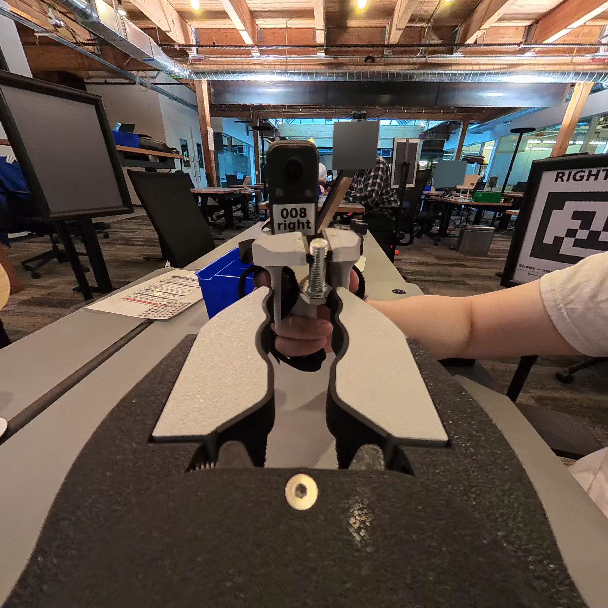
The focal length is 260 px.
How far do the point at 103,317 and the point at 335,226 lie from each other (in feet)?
4.751

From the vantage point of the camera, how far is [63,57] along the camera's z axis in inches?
190.06

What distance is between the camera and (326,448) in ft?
0.917

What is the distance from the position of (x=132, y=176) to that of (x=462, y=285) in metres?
2.939

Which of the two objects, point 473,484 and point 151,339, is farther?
point 151,339

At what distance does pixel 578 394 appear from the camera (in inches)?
54.96

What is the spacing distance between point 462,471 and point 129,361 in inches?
17.92

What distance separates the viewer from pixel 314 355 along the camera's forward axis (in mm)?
226

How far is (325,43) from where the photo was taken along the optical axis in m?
4.516

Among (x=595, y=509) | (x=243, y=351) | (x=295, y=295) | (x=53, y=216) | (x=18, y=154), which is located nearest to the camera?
(x=243, y=351)

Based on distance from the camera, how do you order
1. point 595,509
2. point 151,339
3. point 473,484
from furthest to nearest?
point 151,339
point 595,509
point 473,484

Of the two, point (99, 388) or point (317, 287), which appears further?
point (99, 388)

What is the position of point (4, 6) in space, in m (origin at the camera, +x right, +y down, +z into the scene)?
(-3.832, -3.793, 3.416)

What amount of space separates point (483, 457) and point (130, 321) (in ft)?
1.905

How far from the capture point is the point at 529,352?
1.130 ft

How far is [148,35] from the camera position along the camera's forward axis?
420.0 cm

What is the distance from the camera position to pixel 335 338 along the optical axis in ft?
0.343

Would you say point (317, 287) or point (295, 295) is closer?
point (317, 287)

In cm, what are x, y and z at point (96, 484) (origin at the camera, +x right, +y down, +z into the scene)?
(-4.2, 3.6, 5.3)

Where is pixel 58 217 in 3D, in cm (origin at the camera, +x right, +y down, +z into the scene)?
(-64.1, -22.4, 69.2)

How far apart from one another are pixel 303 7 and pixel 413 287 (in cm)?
562.4

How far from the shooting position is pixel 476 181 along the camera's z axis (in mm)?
4430

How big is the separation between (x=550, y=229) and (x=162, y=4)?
615.9 centimetres
